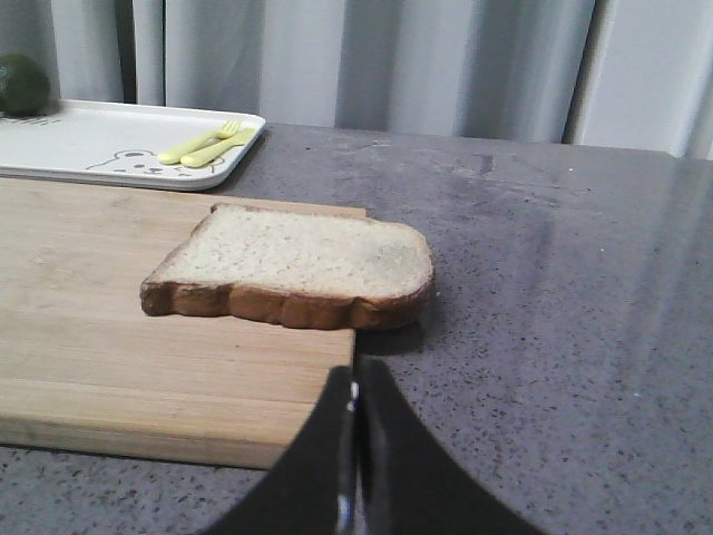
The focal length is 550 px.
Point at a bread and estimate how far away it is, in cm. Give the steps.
Location: (261, 264)
Edges: (166, 257), (432, 280)
Size in pixels = √((432 - 166)² + (280 - 257)²) = 267 px
Physical size ≈ 13.6 cm
Distance from the camera = focal length × physical size / size in pixels = 550 × 13.6 / 267 = 28.0 cm
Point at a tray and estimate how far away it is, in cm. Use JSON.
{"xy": [85, 142], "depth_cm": 56.0}
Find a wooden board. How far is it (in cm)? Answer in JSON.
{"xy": [103, 378], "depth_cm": 22.1}
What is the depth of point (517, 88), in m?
0.75
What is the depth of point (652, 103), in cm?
68.6
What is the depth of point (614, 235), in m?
0.44
